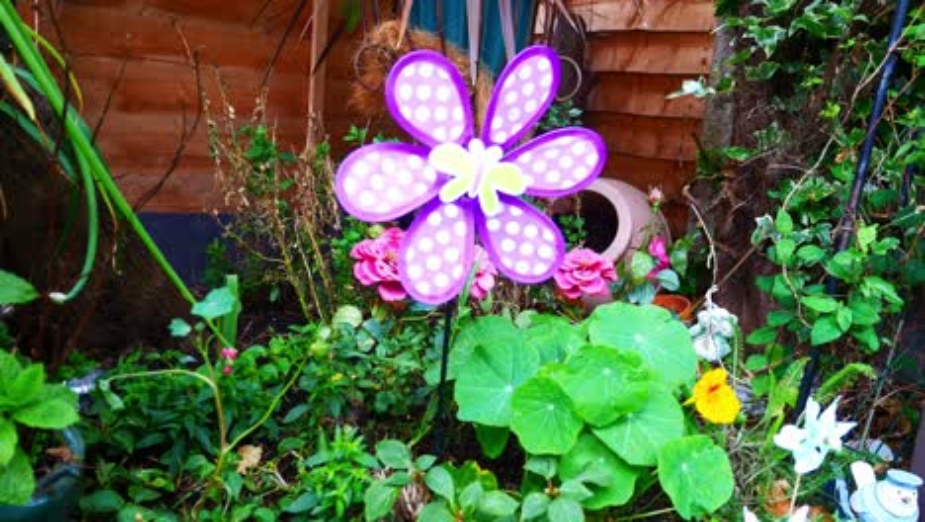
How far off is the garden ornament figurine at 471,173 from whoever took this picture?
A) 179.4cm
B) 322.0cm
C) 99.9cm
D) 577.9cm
C)
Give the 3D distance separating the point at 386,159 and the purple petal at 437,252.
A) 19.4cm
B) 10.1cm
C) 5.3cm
B)
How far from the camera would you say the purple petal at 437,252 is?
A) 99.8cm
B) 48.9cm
A)
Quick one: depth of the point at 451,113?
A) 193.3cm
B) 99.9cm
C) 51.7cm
B)
